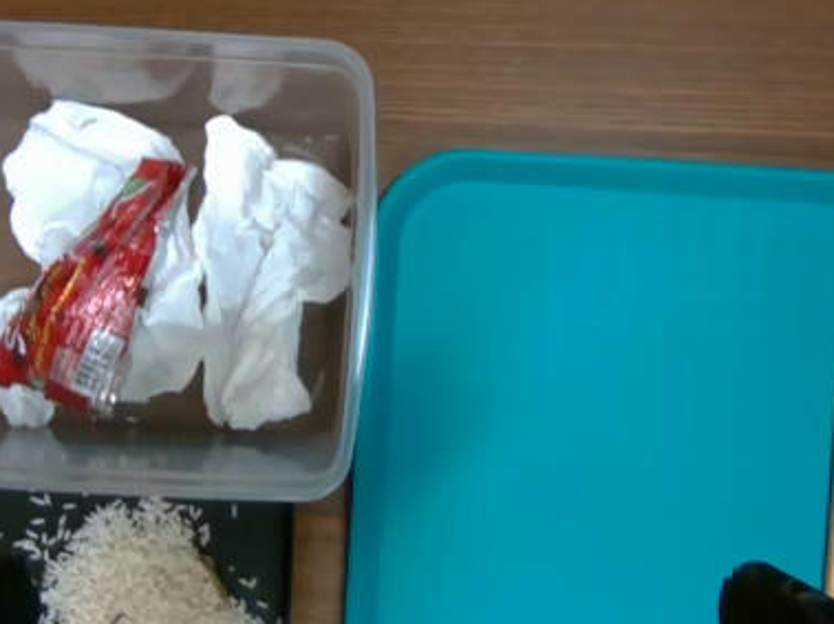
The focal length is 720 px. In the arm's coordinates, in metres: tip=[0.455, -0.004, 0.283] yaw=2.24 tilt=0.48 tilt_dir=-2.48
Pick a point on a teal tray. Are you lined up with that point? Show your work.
Teal tray: at (592, 455)
Going straight down, the gripper lands at: (375, 411)
Offset right in the image ≈ 0.116 m
Offset up in the image ≈ -0.021 m
Image right, in the arm's axes = (cos(yaw), sin(yaw)) = (cos(2.24), sin(2.24)) = (-0.620, 0.784)
Image up, in the arm's axes = (-sin(yaw), cos(yaw)) = (-0.784, -0.620)
Move = offset right × image right + offset up × image up = 0.116 × (-0.620, 0.784) + (-0.021) × (-0.784, -0.620) = (-0.055, 0.104) m
Target = tip + move = (0.455, -0.004) + (-0.055, 0.104) = (0.400, 0.100) m
Length of the move = √((-0.055)² + 0.104²) = 0.118 m
Lined up (within 0.02 m)? 0.118 ≥ 0.02, so no
